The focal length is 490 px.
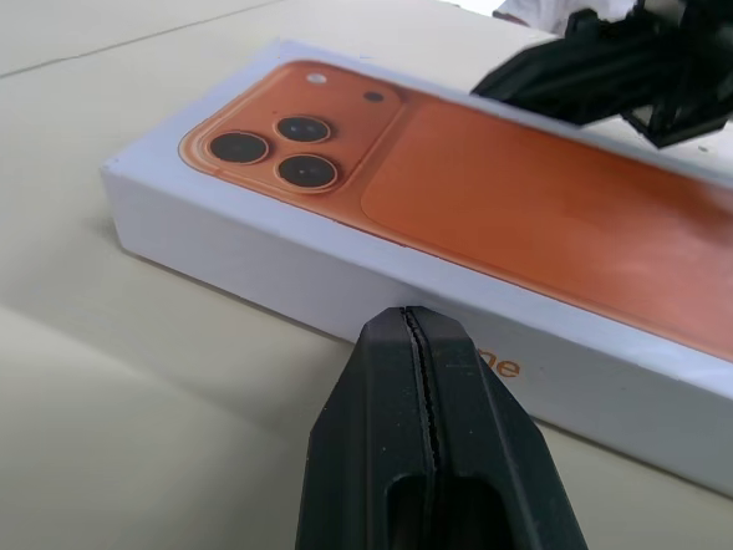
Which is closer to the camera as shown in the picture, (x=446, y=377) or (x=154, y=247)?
(x=446, y=377)

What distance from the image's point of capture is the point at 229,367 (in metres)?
0.112

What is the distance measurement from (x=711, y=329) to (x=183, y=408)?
0.358 feet

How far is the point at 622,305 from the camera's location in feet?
0.324

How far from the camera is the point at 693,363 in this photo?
0.091 meters

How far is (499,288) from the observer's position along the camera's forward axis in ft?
0.316

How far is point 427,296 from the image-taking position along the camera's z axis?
96mm

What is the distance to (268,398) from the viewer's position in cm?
10.7

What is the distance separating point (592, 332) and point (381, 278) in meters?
0.041

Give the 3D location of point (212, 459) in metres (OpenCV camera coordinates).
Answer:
(-0.030, 0.036, 0.095)

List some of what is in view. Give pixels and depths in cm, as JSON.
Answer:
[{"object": "lid", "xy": [522, 217], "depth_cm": 11.6}]

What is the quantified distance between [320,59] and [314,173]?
7.0cm

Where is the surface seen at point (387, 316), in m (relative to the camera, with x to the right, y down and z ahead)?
(0.004, 0.008, 0.091)

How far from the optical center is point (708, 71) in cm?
16.0

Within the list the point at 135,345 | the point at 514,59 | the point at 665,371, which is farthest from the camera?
the point at 514,59

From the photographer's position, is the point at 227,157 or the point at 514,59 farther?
the point at 514,59

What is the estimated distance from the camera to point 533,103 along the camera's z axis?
0.166m

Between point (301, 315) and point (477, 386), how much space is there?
5.8cm
